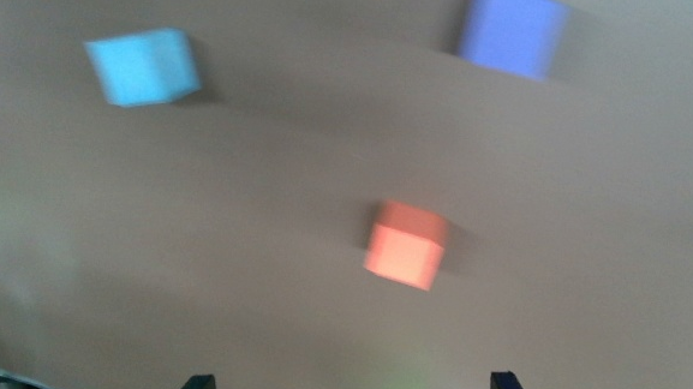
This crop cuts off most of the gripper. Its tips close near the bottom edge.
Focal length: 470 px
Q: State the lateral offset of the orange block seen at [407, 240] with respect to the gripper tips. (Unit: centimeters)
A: 4 right
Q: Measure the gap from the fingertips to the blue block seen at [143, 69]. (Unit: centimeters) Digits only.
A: 41
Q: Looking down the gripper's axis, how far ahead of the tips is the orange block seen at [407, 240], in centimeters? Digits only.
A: 32
